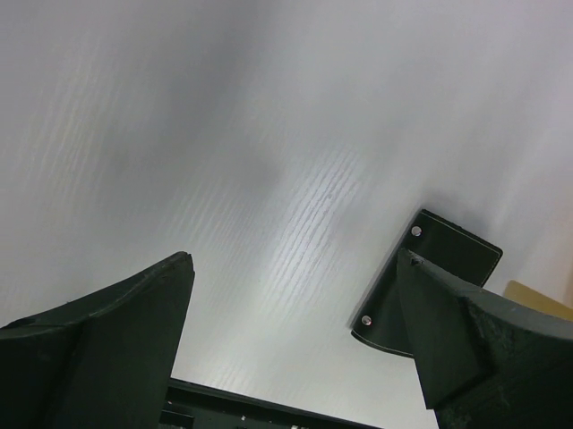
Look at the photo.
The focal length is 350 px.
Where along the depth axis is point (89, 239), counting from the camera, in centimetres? 19.9
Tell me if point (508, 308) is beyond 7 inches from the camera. No
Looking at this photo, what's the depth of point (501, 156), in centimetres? 24.8
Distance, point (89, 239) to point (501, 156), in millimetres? 277
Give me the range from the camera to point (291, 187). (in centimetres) 21.8
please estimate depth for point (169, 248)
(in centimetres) 21.1
